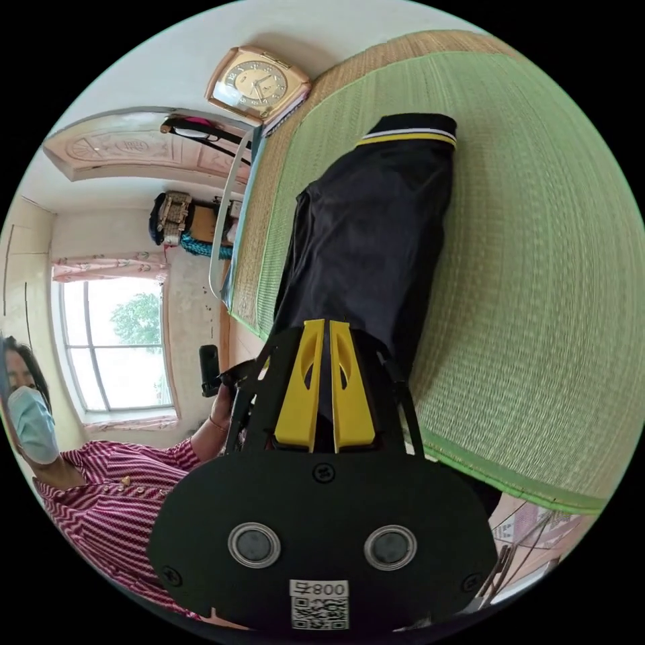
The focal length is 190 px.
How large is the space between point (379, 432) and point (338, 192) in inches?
11.16

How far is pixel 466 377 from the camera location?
13.5 centimetres

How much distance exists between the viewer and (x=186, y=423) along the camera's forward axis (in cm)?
249.1

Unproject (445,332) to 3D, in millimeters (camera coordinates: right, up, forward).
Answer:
(117, -3, 153)

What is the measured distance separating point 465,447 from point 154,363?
327.5 cm

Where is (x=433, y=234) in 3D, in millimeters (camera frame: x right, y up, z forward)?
(104, 87, 142)

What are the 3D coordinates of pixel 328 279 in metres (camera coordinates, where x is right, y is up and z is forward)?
(0.011, 0.065, 0.243)

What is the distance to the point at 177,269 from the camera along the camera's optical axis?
1.877m

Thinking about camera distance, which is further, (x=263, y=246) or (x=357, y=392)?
(x=263, y=246)

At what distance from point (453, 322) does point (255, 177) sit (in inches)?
30.78

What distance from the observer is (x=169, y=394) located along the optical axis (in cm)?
232.5

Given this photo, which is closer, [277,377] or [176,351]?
[277,377]

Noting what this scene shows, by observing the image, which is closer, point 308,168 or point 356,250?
point 356,250

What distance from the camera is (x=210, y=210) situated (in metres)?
1.466

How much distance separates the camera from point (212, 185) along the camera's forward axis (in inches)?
45.61

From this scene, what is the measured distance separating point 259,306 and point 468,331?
43.3 cm

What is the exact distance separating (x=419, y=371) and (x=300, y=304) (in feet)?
0.616

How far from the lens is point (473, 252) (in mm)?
130

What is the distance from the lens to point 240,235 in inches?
24.16

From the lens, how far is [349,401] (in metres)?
0.072

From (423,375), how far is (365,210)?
0.649ft

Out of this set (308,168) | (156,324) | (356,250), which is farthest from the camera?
(156,324)

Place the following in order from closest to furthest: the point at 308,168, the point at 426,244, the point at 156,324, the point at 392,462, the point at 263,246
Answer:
the point at 392,462
the point at 426,244
the point at 308,168
the point at 263,246
the point at 156,324
